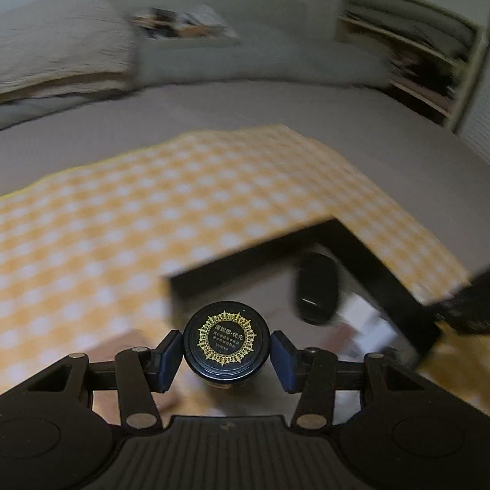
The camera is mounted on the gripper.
which one closer to camera, the yellow checked cloth or the gold emblem?

gold emblem

the gold emblem how wide
Measure in meters. Leave out the unit.

0.027

